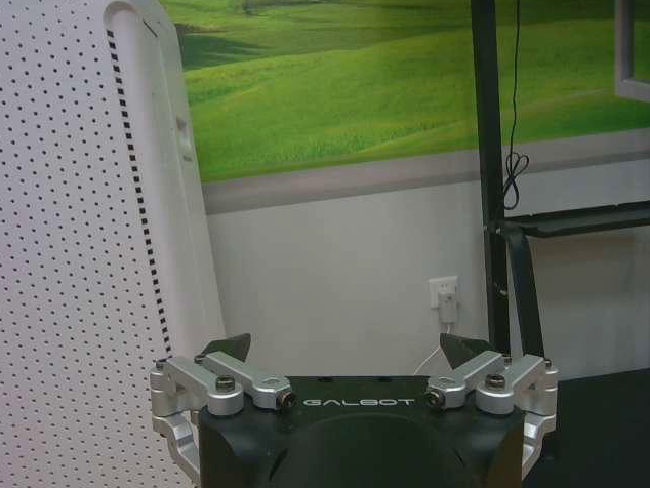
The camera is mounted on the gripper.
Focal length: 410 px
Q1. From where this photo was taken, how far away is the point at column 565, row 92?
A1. 42.5 inches

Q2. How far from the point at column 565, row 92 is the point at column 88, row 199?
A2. 45.7 inches

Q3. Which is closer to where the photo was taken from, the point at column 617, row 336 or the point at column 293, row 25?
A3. the point at column 293, row 25

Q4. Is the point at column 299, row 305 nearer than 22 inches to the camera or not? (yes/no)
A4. no

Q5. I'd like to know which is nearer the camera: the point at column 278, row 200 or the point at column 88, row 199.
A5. the point at column 88, row 199

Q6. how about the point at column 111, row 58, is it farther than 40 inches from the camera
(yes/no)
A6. no

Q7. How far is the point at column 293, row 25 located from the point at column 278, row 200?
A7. 17.3 inches

